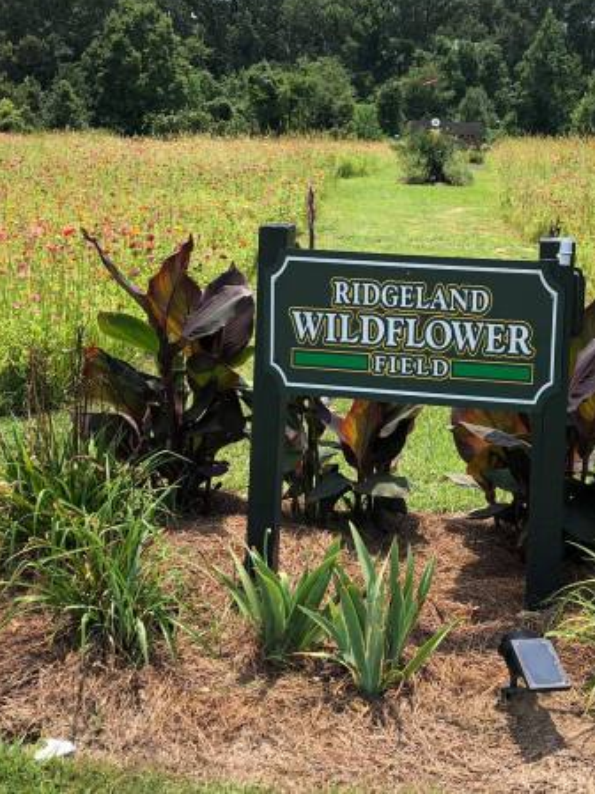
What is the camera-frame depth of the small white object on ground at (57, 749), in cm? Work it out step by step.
Edge pixels: (33, 754), (76, 747)
True span across the line of sight: about 11.0 cm
Span in pixels = sqrt((76 - 33)^2 + (754 - 747)^2) = 44 px
Focal length: about 1030 px
Depth = focal length * true span / span in pixels = 1030 * 11.0 / 44 = 257.5 cm
